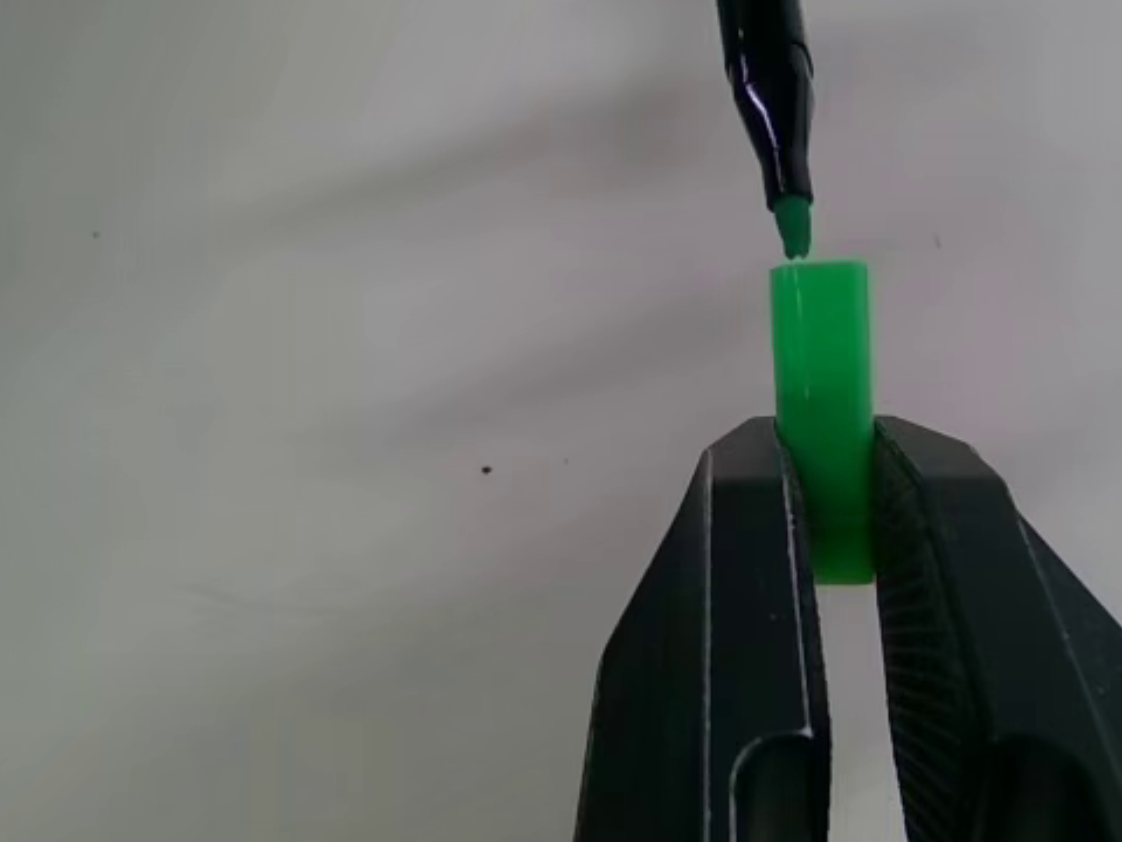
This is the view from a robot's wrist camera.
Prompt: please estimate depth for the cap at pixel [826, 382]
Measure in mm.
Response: 95 millimetres.

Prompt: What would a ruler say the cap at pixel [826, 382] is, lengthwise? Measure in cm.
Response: 3.4 centimetres.

